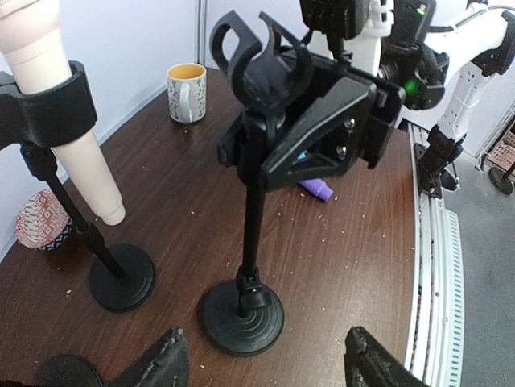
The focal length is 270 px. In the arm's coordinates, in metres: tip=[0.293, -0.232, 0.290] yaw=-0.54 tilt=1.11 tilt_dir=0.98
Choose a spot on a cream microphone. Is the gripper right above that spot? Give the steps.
Cream microphone: at (86, 160)
Where the gripper would land: (245, 375)
Offset right in the image ≈ -0.127 m
Offset up in the image ≈ 0.107 m
Image right, in the arm's axes = (cos(yaw), sin(yaw)) = (cos(-0.54), sin(-0.54)) = (0.858, -0.514)
Image up, in the arm's axes = (-sin(yaw), cos(yaw)) = (0.514, 0.858)
Move = offset right · image right + offset up · image up = -0.127 · (0.858, -0.514) + 0.107 · (0.514, 0.858) = (-0.054, 0.157) m
Target = tip + move = (0.293, -0.232) + (-0.054, 0.157) = (0.239, -0.075) m
Distance to move = √((-0.054)² + 0.157²) = 0.166 m
Lined up (within 0.02 m)? 0.166 ≥ 0.02, so no
